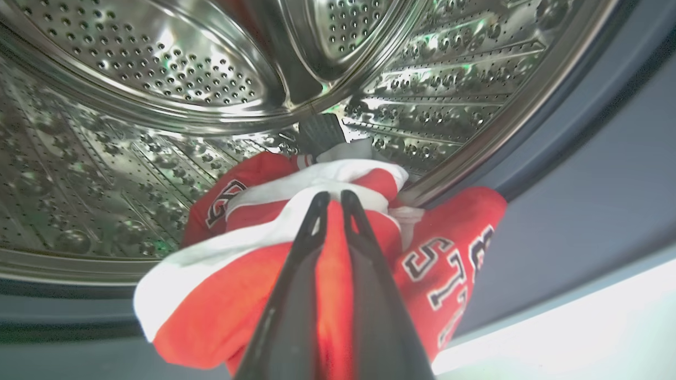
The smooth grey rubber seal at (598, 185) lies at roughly 12.9 centimeters from the camera.
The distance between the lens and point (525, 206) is 15.8 centimeters.
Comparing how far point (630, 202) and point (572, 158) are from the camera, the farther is point (572, 158).
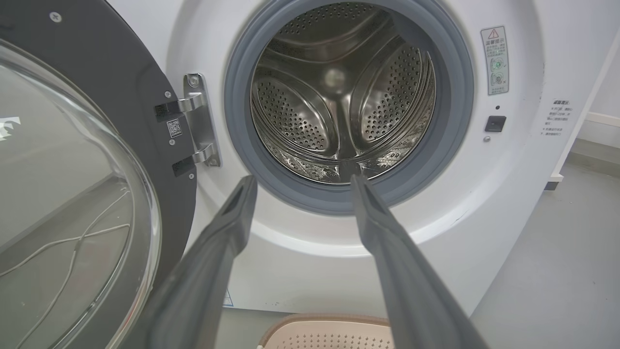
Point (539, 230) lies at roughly 79.6 centimeters from the camera.
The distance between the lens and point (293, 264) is 46.5 centimeters.
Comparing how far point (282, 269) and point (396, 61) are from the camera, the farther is point (396, 61).
